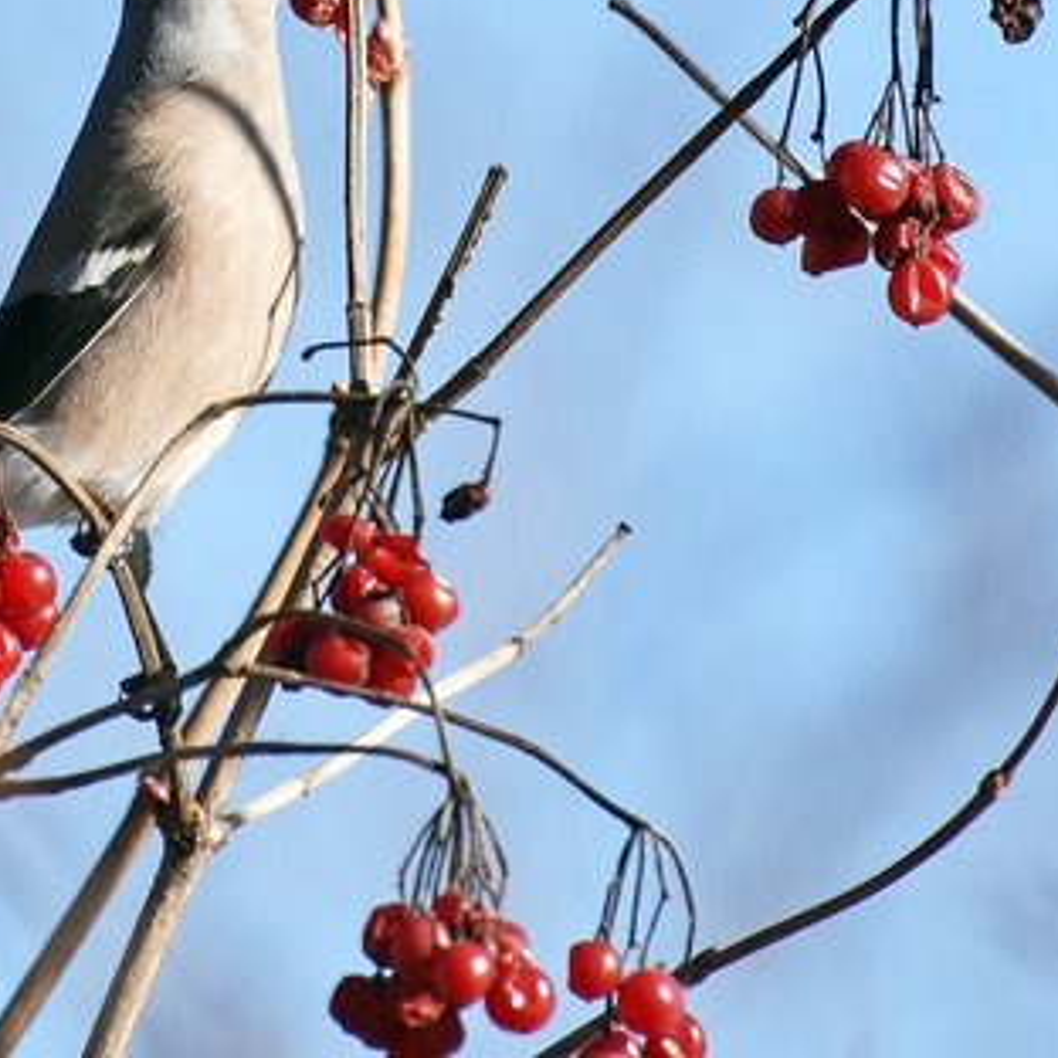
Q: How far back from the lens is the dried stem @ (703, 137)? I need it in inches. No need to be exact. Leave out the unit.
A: 22
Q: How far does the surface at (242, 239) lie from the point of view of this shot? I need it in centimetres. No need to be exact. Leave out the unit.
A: 89
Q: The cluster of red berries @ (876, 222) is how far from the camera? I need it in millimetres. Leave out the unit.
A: 599
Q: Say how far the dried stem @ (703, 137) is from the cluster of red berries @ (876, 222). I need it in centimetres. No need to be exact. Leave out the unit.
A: 5
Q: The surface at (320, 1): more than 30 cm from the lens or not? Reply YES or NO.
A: YES.
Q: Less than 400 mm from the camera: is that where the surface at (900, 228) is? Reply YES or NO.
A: NO.
